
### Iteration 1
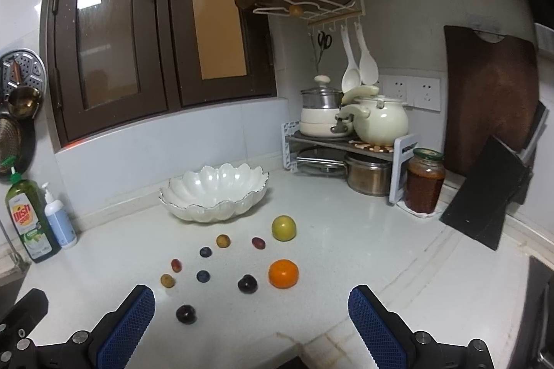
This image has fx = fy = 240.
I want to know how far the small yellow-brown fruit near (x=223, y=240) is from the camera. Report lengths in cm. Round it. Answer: roughly 45 cm

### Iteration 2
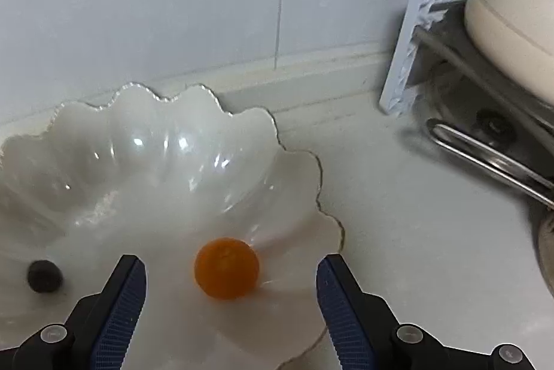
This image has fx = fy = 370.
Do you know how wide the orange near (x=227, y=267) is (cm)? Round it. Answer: roughly 5 cm
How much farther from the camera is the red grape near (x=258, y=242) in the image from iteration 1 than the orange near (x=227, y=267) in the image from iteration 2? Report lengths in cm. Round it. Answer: 20 cm
